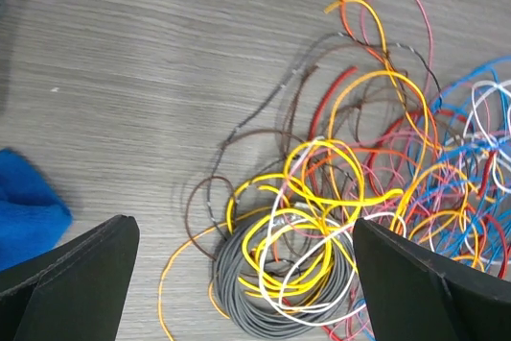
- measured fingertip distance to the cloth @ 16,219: 0.15 m
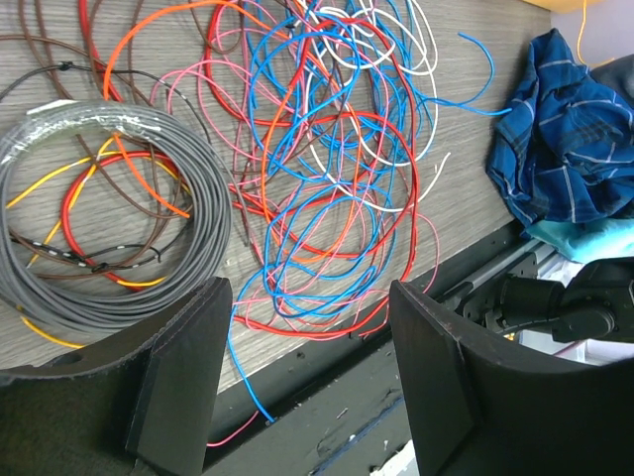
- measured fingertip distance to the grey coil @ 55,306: 0.12 m
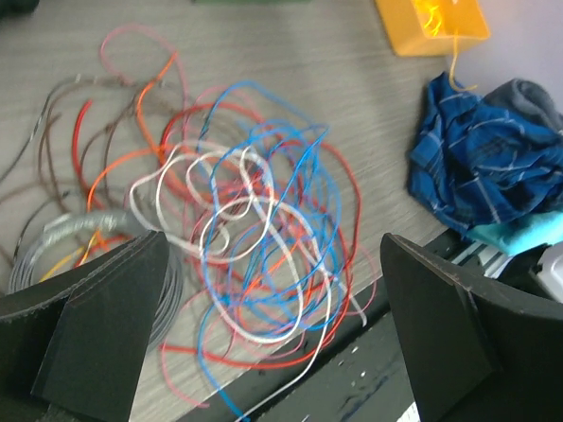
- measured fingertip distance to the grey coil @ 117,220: 0.18 m
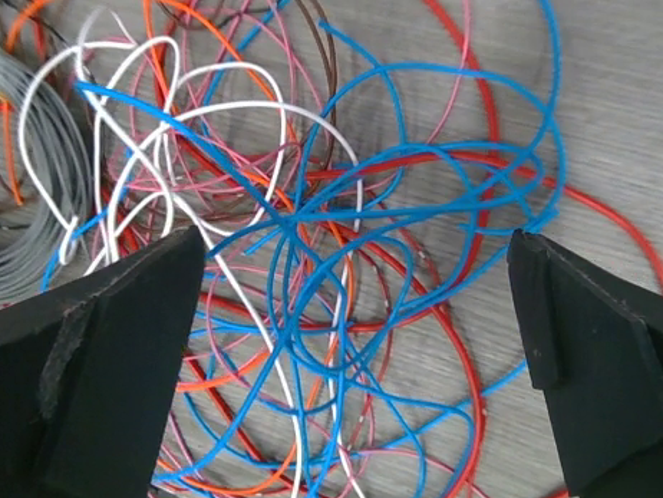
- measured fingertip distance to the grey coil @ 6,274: 0.19 m
